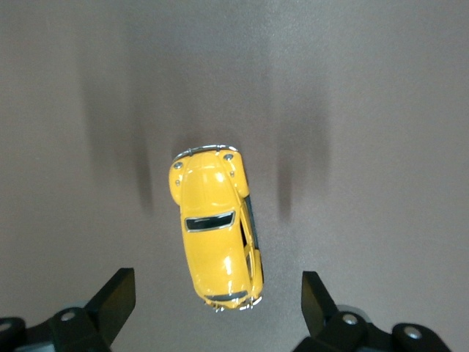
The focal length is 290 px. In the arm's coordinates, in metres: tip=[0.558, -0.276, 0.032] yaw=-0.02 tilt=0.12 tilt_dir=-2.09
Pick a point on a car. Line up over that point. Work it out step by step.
Car: at (217, 230)
Where the gripper would land: (219, 282)
Gap right in the image ≈ -0.001 m
Gap up in the image ≈ 0.033 m
Image right, in the arm's axes = (cos(yaw), sin(yaw)) = (cos(-0.02), sin(-0.02)) = (1.000, -0.020)
Image up, in the arm's axes = (-sin(yaw), cos(yaw)) = (0.020, 1.000)
Move = gap right × image right + gap up × image up = -0.001 × (1.000, -0.020) + 0.033 × (0.020, 1.000) = (0.000, 0.033) m
Target = tip + move = (0.558, -0.276) + (0.000, 0.033) = (0.558, -0.243) m
Distance to move = √(0.000² + 0.033²) = 0.033 m
Lined up to begin with (within 0.02 m)? 0.033 ≥ 0.02, so no
